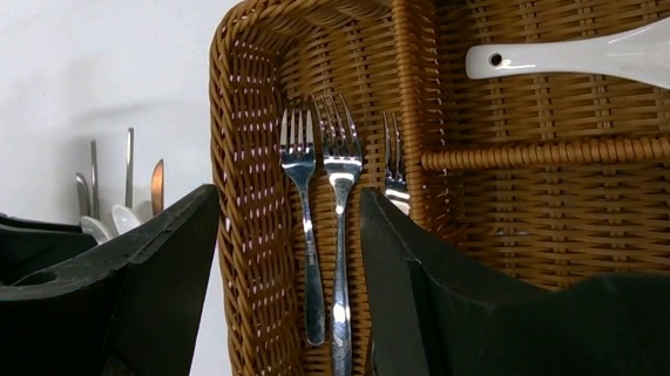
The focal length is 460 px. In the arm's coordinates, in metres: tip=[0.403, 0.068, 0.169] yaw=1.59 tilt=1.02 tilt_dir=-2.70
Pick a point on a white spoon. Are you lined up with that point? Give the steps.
White spoon: pixel (635, 54)
Going straight down, the gripper lands at: (435, 172)
Error right in the image ~ 0.096 m
Error up in the image ~ 0.057 m
Image right, in the arm's axes = (cos(yaw), sin(yaw)) = (cos(1.59), sin(1.59)) = (-0.019, 1.000)
Image up, in the arm's axes = (-sin(yaw), cos(yaw)) = (-1.000, -0.019)
Move = error right * image right + error up * image up = 0.096 * (-0.019, 1.000) + 0.057 * (-1.000, -0.019) = (-0.059, 0.095) m
Goal = tip + move = (0.403, 0.068) + (-0.059, 0.095) = (0.344, 0.163) m
Distance to move = sqrt((-0.059)**2 + 0.095**2) = 0.112 m
Lined up (within 0.02 m)? 0.112 >= 0.02, so no
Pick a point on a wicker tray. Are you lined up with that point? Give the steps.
Wicker tray: pixel (569, 210)
Going straight down, the gripper lands at: (435, 172)
Error right in the image ~ 0.069 m
Error up in the image ~ -0.016 m
Image right, in the arm's axes = (cos(yaw), sin(yaw)) = (cos(1.59), sin(1.59)) = (-0.019, 1.000)
Image up, in the arm's axes = (-sin(yaw), cos(yaw)) = (-1.000, -0.019)
Move = error right * image right + error up * image up = 0.069 * (-0.019, 1.000) + (-0.016) * (-1.000, -0.019) = (0.015, 0.069) m
Goal = tip + move = (0.403, 0.068) + (0.015, 0.069) = (0.418, 0.137) m
Distance to move = sqrt(0.015**2 + 0.069**2) = 0.071 m
Lined up (within 0.02 m)? 0.071 >= 0.02, so no
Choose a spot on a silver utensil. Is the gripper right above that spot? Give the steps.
Silver utensil: pixel (296, 144)
Going straight down, the gripper lands at: (435, 172)
Error right in the image ~ -0.086 m
Error up in the image ~ 0.017 m
Image right, in the arm's axes = (cos(yaw), sin(yaw)) = (cos(1.59), sin(1.59)) = (-0.019, 1.000)
Image up, in the arm's axes = (-sin(yaw), cos(yaw)) = (-1.000, -0.019)
Move = error right * image right + error up * image up = -0.086 * (-0.019, 1.000) + 0.017 * (-1.000, -0.019) = (-0.015, -0.086) m
Goal = tip + move = (0.403, 0.068) + (-0.015, -0.086) = (0.388, -0.018) m
Distance to move = sqrt((-0.015)**2 + (-0.086)**2) = 0.087 m
Lined up (within 0.02 m)? 0.087 >= 0.02, so no
